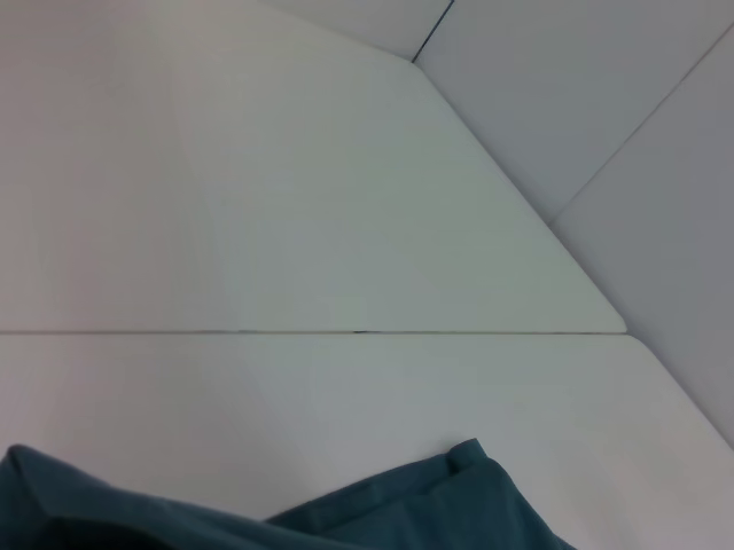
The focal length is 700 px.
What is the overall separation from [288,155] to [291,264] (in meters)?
0.174

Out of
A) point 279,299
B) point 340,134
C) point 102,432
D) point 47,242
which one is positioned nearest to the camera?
point 102,432

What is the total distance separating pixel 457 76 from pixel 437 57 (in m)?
0.055

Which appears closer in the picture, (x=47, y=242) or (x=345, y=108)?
(x=47, y=242)

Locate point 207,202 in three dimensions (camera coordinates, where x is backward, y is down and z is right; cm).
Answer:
(-57.2, -6.3, -12.5)

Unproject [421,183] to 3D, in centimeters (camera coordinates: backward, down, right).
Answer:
(-83.8, -11.5, 7.4)

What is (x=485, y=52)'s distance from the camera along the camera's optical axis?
3.498ft

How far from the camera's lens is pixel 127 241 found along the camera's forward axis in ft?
1.601

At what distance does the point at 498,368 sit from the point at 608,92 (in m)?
0.481

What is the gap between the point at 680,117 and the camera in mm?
859

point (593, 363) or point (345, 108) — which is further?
point (345, 108)

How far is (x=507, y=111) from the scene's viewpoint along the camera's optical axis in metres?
1.038

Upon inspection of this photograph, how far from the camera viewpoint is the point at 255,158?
0.666m

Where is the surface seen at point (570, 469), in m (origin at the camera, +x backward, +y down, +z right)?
(-0.587, 0.159, 0.176)

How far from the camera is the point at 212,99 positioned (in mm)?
703

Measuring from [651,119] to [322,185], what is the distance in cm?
45.5

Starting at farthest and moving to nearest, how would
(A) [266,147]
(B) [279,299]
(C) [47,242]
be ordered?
(A) [266,147]
(B) [279,299]
(C) [47,242]

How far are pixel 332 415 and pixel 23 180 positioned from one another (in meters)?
0.262

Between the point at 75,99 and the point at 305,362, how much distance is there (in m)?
0.292

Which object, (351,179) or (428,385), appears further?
(351,179)

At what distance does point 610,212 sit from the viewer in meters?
0.920

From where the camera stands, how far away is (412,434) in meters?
0.508

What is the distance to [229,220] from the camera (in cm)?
57.1
